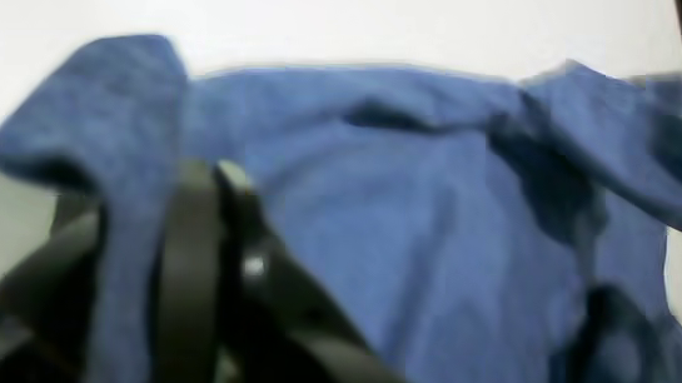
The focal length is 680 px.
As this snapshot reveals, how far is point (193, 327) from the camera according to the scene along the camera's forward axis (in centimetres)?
9.2

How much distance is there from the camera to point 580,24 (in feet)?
1.943

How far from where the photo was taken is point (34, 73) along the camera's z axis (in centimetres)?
20.2

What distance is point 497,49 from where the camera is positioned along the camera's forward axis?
46.7cm

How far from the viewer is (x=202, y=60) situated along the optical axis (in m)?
0.262

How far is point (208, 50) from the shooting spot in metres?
0.266

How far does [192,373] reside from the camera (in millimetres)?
92
